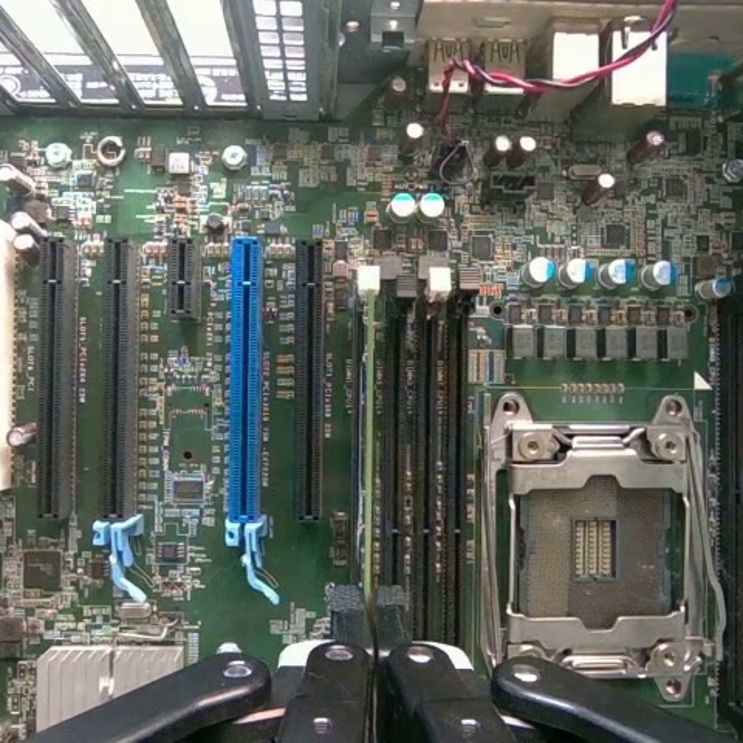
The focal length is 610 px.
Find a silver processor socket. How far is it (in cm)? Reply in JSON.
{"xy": [592, 534], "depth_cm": 20.5}
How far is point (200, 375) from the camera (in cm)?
20.5
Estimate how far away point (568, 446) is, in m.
0.203
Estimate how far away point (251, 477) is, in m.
0.197
